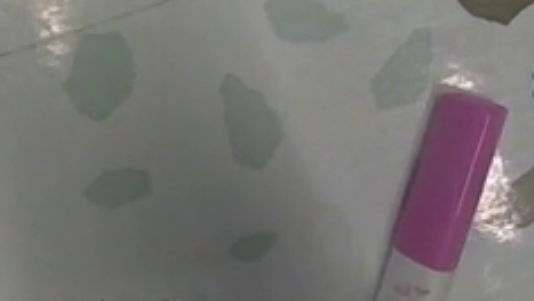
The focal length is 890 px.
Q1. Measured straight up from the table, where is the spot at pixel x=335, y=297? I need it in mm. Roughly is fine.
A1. 0

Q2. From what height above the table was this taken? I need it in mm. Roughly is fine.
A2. 155

